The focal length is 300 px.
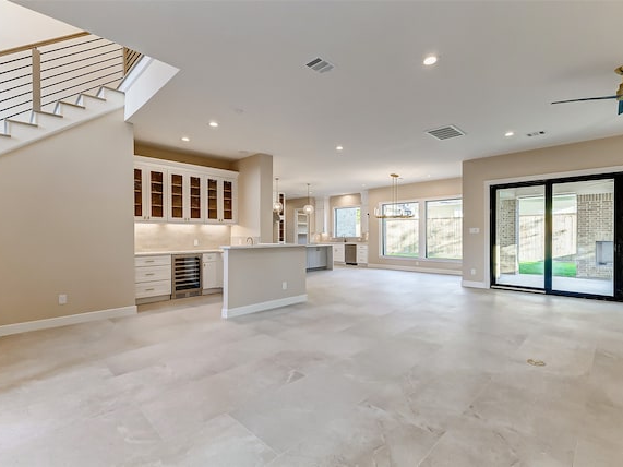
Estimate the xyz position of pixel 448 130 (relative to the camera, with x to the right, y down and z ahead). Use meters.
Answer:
(2.34, -1.75, 4.98)

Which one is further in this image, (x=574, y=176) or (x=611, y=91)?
(x=574, y=176)

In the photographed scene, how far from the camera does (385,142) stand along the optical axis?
5.66 metres

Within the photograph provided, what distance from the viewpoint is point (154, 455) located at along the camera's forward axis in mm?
1692

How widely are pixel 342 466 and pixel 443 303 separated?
4344 mm

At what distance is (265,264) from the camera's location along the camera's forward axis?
5.01 metres

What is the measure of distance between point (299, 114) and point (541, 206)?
215 inches

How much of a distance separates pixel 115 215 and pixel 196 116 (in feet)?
6.71

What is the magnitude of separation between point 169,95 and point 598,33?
448 cm

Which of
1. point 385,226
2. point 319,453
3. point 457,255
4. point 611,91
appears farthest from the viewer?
point 385,226

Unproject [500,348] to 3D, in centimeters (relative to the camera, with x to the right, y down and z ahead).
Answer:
(209, 127, 323)

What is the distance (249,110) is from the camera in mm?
4212

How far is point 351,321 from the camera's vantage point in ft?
14.1

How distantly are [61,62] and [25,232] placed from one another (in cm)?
332

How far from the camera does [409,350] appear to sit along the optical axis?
10.5ft

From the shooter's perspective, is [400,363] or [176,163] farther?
[176,163]

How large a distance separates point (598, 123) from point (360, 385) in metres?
5.63

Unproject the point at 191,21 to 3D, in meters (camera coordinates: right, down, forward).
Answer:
(-0.99, -1.75, 2.46)

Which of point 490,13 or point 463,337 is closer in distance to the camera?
point 490,13

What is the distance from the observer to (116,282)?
472 centimetres

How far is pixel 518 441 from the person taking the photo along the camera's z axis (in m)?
1.78

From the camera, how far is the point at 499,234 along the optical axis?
671 cm

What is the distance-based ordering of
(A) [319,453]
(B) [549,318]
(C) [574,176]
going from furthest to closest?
(C) [574,176], (B) [549,318], (A) [319,453]
